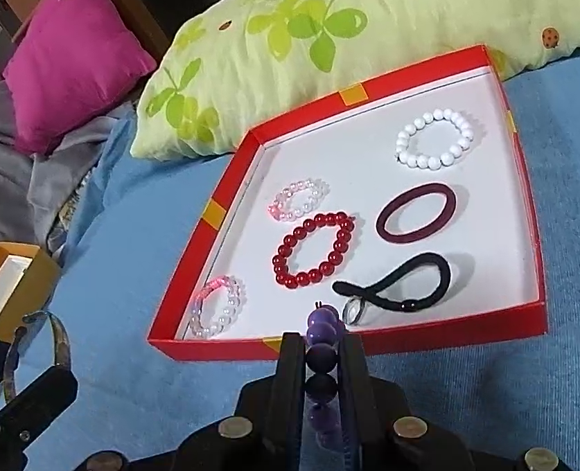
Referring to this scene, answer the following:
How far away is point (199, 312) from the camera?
335 millimetres

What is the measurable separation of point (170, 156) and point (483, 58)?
40.8 cm

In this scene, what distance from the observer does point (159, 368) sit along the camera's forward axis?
32.0 centimetres

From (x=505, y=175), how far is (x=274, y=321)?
182 mm

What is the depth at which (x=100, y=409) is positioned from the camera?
32.4cm

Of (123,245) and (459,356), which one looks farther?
(123,245)

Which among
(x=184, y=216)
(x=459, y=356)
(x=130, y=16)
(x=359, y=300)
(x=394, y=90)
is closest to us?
(x=459, y=356)

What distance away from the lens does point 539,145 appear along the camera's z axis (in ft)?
0.85

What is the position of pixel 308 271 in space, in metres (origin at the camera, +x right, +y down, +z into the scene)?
(0.012, 0.025, 0.294)

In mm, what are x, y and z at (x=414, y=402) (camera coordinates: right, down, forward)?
(61, 83, 194)

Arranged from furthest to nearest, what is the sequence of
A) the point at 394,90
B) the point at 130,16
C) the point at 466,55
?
the point at 130,16 → the point at 394,90 → the point at 466,55

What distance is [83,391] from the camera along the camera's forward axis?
355mm

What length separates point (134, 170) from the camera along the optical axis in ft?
2.20

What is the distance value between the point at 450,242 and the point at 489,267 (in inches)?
1.27

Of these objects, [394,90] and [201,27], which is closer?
[394,90]

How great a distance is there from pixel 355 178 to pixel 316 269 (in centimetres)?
9.4

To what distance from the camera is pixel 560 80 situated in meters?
0.29

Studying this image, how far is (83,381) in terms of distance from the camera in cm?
36.6

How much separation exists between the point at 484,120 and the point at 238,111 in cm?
27.0

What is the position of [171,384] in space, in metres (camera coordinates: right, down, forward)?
(-0.090, 0.112, 0.298)

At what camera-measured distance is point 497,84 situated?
11.99 inches

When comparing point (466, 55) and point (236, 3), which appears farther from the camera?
point (236, 3)

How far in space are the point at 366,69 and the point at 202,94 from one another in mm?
198
